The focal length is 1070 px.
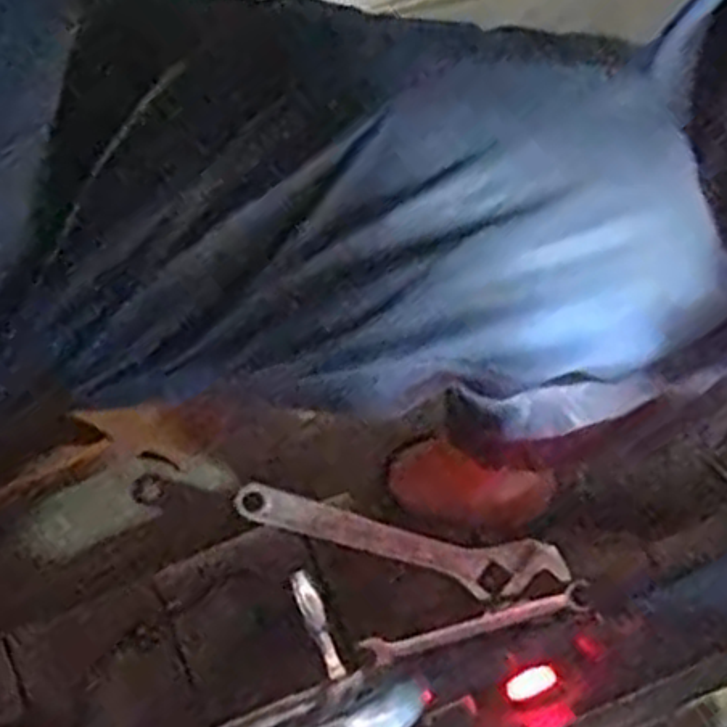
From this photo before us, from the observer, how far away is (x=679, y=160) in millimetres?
403

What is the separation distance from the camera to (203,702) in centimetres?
91.8

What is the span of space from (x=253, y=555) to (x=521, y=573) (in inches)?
9.45

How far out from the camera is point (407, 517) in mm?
950

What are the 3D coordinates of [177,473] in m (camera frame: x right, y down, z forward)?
(-0.188, 0.111, 1.082)

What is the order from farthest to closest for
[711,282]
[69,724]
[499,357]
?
1. [69,724]
2. [499,357]
3. [711,282]

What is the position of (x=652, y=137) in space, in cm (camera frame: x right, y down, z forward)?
(11.1, -8.7, 40.8)

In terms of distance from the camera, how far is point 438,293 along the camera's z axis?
18.44 inches

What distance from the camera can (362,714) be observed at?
18.02 inches

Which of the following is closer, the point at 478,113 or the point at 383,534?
the point at 478,113

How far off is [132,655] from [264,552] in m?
0.142

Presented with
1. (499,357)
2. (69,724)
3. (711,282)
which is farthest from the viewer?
(69,724)

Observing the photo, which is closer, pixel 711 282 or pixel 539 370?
pixel 711 282

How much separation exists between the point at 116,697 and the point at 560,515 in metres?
0.407

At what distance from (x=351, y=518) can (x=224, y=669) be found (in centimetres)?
16.9

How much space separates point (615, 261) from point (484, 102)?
8.4 centimetres

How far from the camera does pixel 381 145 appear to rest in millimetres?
457

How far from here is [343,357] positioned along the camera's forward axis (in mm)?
490

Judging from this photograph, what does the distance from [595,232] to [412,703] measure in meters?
0.213

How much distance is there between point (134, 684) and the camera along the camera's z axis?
923mm

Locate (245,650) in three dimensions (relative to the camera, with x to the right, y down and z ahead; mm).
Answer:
(-103, 250, 940)

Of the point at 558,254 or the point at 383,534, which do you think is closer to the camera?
the point at 558,254

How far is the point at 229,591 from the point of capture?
962 millimetres
